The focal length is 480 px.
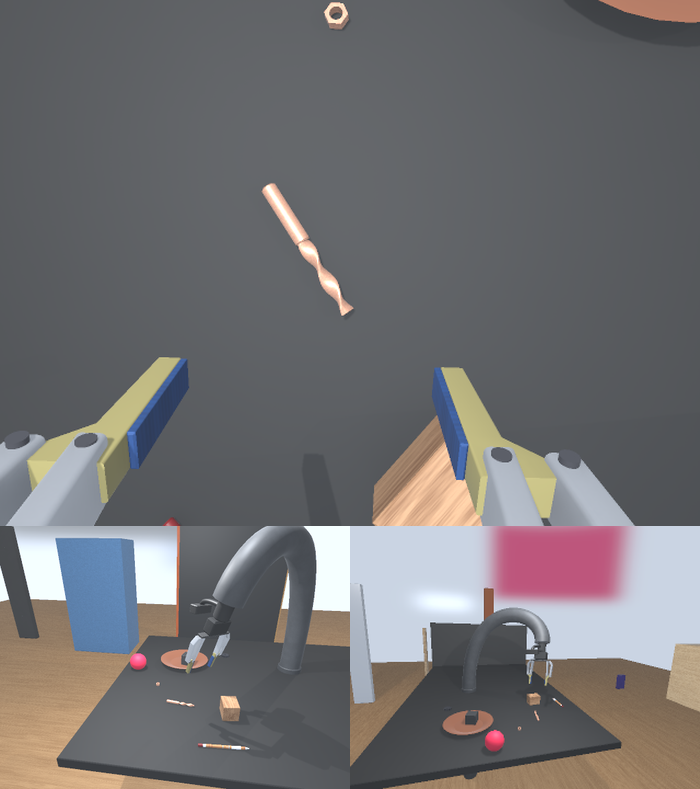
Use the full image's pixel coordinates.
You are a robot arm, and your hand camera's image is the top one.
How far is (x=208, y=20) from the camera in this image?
308mm

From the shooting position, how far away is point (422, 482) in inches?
9.35

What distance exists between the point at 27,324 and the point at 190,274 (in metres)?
0.109

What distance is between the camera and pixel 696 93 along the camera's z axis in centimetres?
28.5

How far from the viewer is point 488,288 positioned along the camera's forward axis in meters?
0.287

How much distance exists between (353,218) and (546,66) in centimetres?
14.8

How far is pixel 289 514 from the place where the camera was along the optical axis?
11.36 inches

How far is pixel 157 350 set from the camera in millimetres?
299

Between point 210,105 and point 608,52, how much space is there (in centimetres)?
24.5

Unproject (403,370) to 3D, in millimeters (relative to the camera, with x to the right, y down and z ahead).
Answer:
(32, 64, 288)

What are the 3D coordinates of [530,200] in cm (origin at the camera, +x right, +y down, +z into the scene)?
(10.7, -3.7, 28.8)

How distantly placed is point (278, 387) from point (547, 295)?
170 mm

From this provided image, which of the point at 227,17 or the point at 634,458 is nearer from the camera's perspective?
the point at 634,458

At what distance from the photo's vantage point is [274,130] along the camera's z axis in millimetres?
301

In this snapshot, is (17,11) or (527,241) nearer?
(527,241)

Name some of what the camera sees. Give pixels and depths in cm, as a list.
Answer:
- block [423,488]: 23.7 cm
- nut [332,10]: 29.9 cm

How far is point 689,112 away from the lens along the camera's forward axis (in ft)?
0.933
